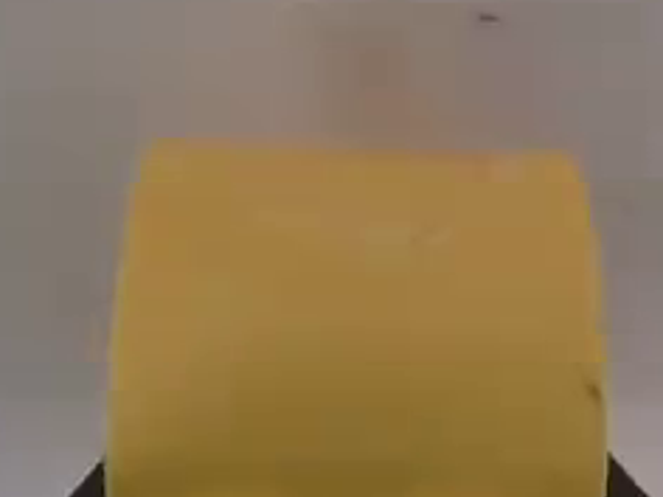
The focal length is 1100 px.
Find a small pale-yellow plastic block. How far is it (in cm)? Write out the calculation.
Location: (360, 416)
Opposite edges: (108, 454), (605, 454)
Span in the image = 605 - 108 = 497 px
True span: about 3.3 cm
Depth = focal length * true span / span in the image = 1100 * 3.3 / 497 = 7.3 cm
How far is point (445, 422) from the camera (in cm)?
7.1
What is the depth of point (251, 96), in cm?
9.8
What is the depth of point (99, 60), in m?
0.10
